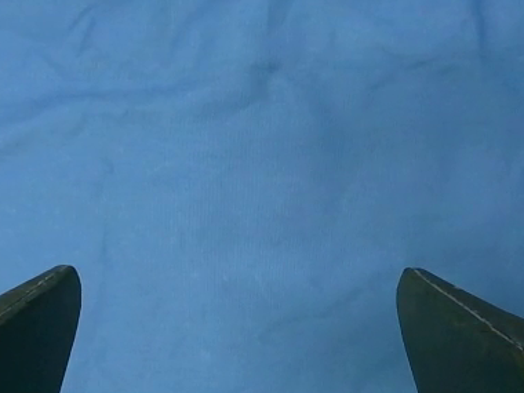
> How much farther forward along the gripper's axis is the blue cloth located at (381, 73) than the fingertips in cm?
About 14.4 cm, forward only.
> I need to line up with the blue cloth located at (381, 73). How far sideways in cm?
It comes to 7.5 cm to the right.
